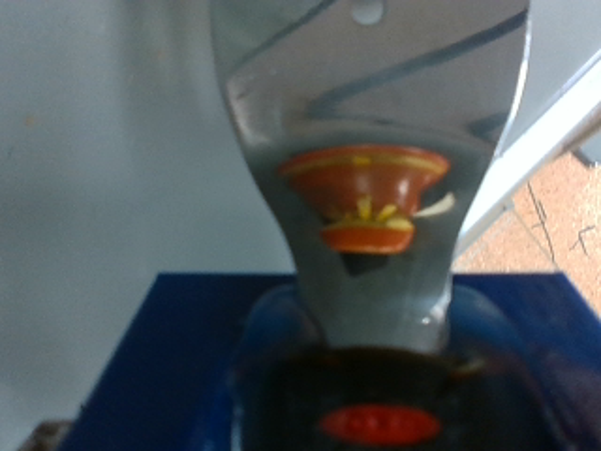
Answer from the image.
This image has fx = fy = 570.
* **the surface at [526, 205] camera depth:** 420 mm
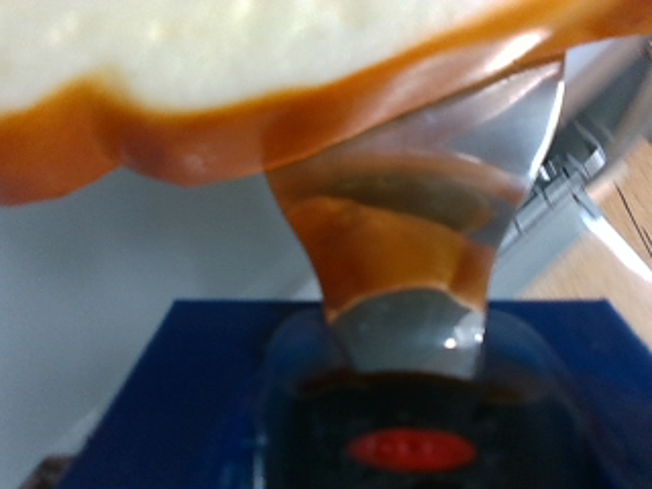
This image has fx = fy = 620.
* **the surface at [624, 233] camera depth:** 407 mm
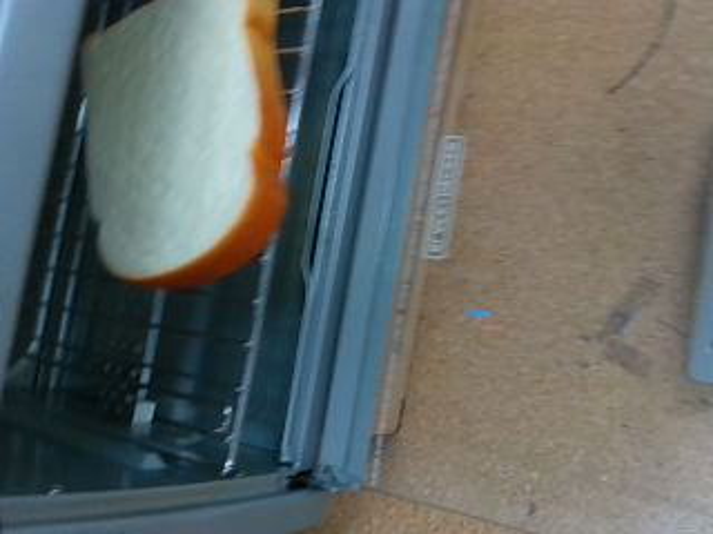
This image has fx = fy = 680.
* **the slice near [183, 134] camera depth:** 289 mm
